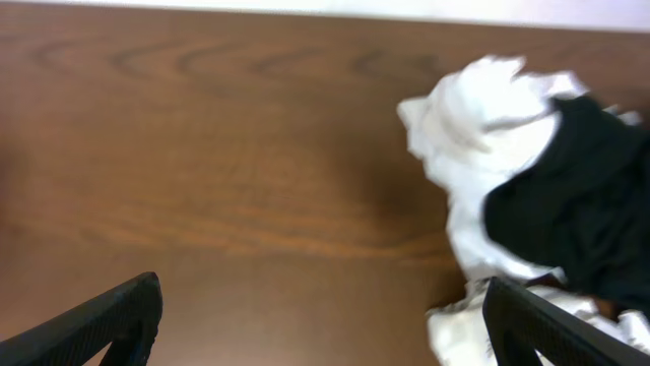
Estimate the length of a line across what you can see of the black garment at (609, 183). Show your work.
True span ≈ 15.3 cm
Edges: (561, 266), (641, 129)
Span in pixels = √((641 − 561)² + (266 − 129)²) = 159 px
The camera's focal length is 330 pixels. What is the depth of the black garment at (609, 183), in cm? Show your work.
Distance from the camera = focal length × true span ÷ span in pixels = 330 × 15.3 ÷ 159 = 31.8 cm
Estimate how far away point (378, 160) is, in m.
0.389
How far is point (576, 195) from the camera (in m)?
0.309
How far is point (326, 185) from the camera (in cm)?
37.8
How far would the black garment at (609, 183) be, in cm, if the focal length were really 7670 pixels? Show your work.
Distance from the camera = focal length × true span ÷ span in pixels = 7670 × 15.3 ÷ 159 = 738.1 cm
